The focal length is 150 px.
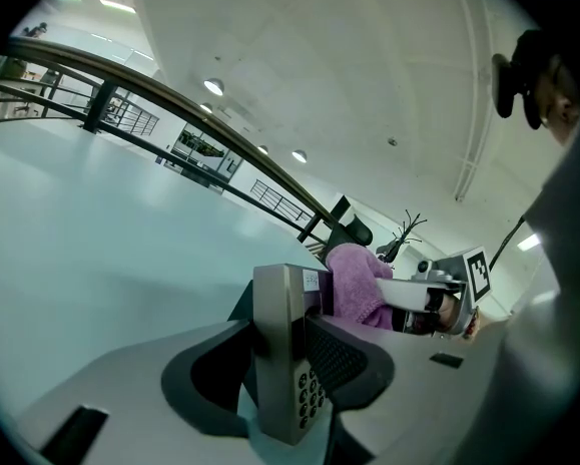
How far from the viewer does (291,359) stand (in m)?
0.090

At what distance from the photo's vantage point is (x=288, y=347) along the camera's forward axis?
0.092 meters

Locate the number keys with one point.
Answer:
[305, 396]

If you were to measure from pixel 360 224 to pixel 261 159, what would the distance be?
101.4cm

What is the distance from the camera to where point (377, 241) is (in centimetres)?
461.5

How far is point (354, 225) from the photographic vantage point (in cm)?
128.4

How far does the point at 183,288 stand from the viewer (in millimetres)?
145

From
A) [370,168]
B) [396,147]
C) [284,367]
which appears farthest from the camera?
[370,168]

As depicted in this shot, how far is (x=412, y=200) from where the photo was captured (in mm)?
3194

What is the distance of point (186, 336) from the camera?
0.204ft

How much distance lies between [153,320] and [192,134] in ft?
23.583

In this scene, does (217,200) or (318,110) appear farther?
(318,110)

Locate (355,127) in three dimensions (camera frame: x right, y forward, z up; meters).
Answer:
(1.597, 3.164, 2.553)

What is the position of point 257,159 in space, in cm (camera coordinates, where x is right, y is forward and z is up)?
(-15.2, 69.1, 35.6)

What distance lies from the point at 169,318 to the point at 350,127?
14.557ft

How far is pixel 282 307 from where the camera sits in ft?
0.322

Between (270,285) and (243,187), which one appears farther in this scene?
(243,187)

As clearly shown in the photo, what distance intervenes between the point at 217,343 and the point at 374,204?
4596 mm
